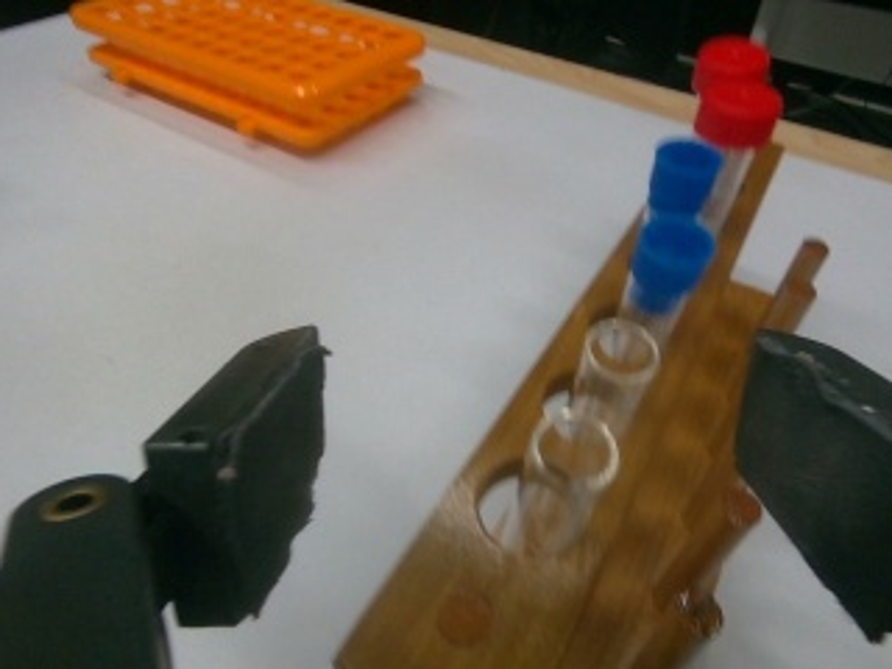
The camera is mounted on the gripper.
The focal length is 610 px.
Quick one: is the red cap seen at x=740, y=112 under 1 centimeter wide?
no

